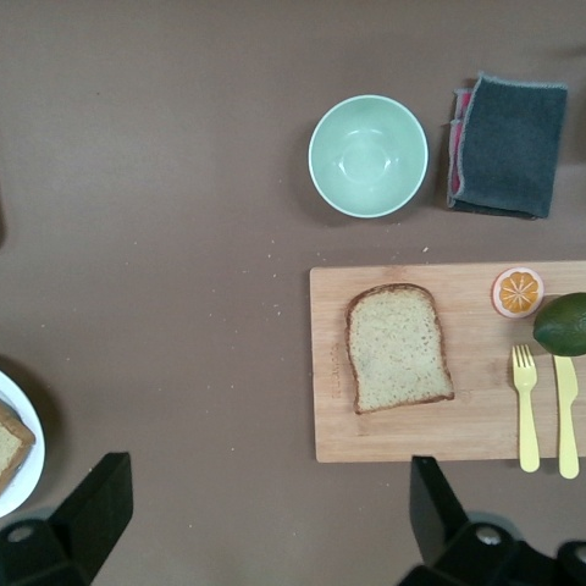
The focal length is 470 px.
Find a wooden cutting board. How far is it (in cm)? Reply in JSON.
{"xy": [473, 426], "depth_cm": 56.1}
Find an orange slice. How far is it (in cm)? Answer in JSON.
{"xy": [517, 293], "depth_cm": 52.6}
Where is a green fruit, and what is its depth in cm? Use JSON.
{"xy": [579, 322], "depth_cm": 47.5}
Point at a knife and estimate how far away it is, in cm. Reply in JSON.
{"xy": [565, 371], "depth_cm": 54.0}
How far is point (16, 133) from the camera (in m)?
0.536
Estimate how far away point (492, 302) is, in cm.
53.2
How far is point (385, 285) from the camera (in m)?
0.535
